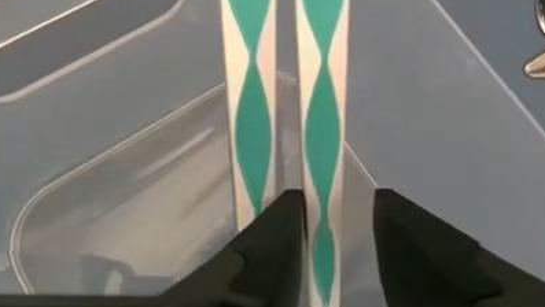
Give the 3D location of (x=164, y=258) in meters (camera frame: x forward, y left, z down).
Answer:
(0.163, 0.038, 0.037)

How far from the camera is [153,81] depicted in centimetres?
17.6

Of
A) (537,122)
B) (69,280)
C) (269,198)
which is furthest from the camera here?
(537,122)

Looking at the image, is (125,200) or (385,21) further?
(385,21)

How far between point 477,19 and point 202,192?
141 millimetres

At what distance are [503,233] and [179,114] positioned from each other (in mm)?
135

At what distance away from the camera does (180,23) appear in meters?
0.182

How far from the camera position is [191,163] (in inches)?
6.70

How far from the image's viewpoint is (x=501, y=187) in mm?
175

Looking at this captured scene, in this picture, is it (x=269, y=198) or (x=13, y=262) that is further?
(x=13, y=262)

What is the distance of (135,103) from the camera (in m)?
0.174

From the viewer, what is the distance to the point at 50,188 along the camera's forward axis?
0.165 m

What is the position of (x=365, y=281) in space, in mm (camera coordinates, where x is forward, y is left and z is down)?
(165, -35, 47)

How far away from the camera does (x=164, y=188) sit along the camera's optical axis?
0.168 metres

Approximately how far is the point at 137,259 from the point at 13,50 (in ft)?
0.313

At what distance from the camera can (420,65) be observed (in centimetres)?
18.4

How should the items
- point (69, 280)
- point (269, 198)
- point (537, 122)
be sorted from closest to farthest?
point (269, 198) → point (69, 280) → point (537, 122)

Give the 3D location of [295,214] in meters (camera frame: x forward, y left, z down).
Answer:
(0.090, -0.005, 0.012)

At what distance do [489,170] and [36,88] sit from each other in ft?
0.595

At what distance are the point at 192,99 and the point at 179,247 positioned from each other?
5.6 centimetres

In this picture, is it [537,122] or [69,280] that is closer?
[69,280]

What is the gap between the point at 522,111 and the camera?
183 mm
